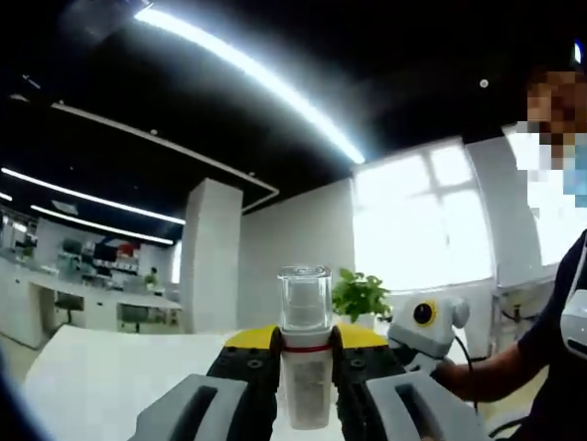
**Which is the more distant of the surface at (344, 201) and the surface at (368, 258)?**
the surface at (344, 201)

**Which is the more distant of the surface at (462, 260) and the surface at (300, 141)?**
the surface at (300, 141)

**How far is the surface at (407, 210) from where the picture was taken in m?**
~2.33 meters

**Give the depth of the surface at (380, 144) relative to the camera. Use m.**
~2.61 meters

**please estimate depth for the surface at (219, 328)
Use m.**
~2.49 meters

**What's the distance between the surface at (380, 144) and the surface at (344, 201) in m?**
~0.98 meters

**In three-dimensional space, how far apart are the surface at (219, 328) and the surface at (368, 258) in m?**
~2.22 meters

